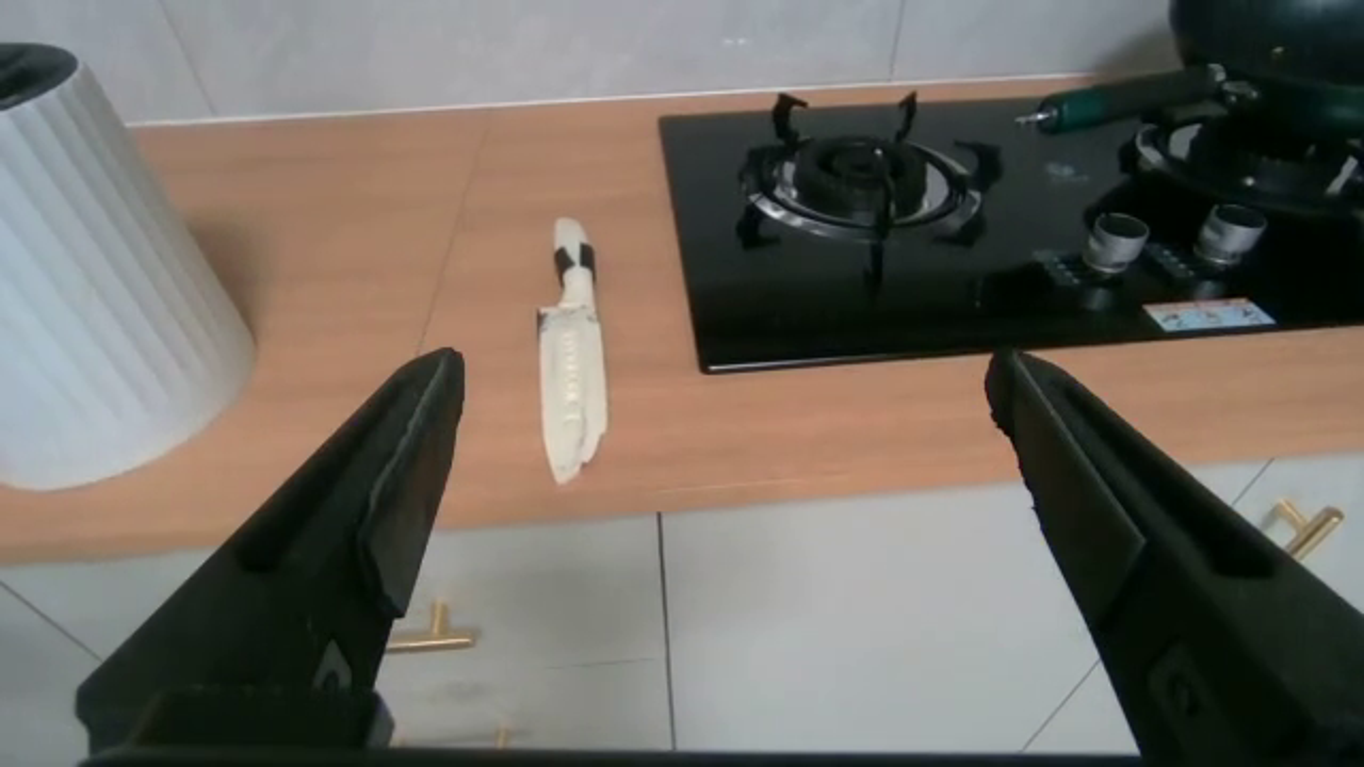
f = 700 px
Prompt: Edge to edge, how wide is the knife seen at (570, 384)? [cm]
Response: 3.8 centimetres

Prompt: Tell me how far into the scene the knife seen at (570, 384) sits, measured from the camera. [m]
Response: 0.415 metres

